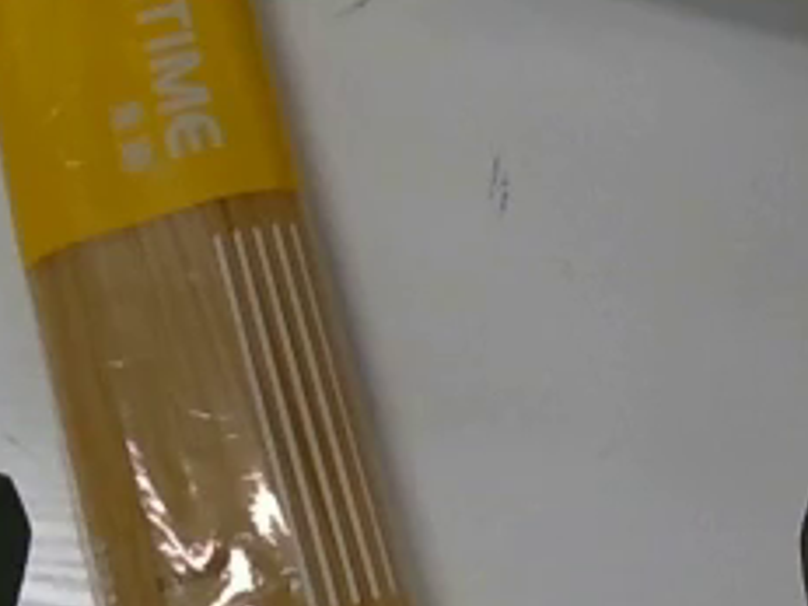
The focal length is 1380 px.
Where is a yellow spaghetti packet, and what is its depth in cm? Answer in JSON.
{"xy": [208, 401], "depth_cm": 37.1}
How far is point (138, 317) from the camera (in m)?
0.378
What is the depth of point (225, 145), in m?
0.390
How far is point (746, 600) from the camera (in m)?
0.383
